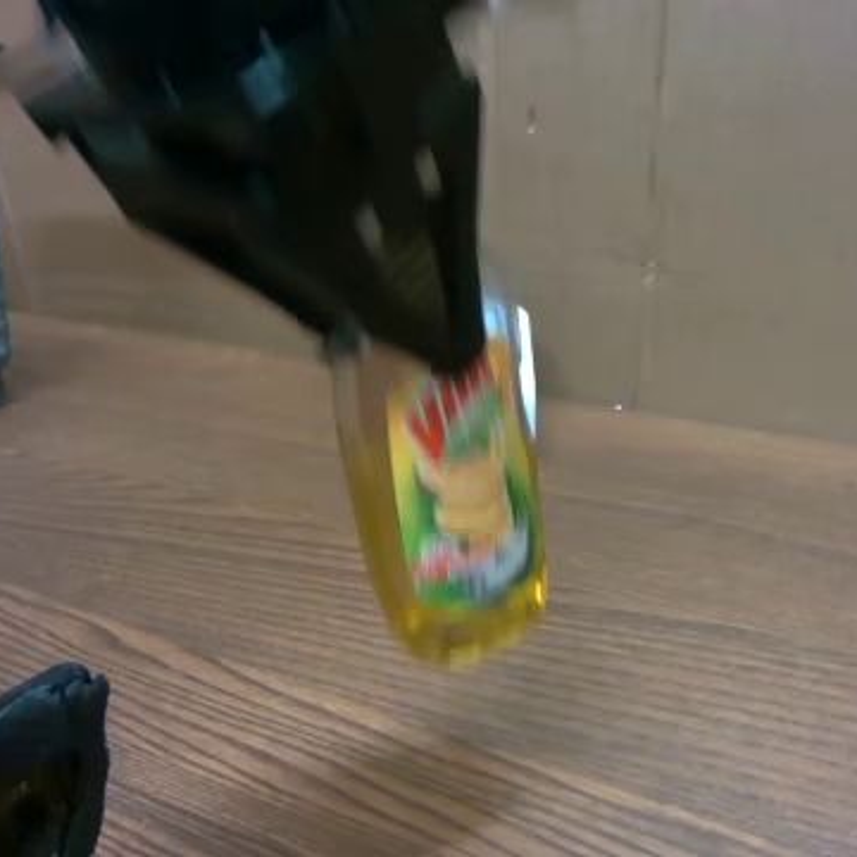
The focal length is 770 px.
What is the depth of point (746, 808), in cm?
30.0
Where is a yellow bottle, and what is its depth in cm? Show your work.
Pixel: (439, 432)
Endpoints: (351, 491), (535, 473)
Span in pixels = √((535 − 351)² + (491 − 473)²) = 185 px
Actual span ≈ 6.0 cm
Depth = focal length × actual span ÷ span in pixels = 770 × 6.0 ÷ 185 = 25.0 cm
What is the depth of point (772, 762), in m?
0.319
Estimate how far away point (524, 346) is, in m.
0.588
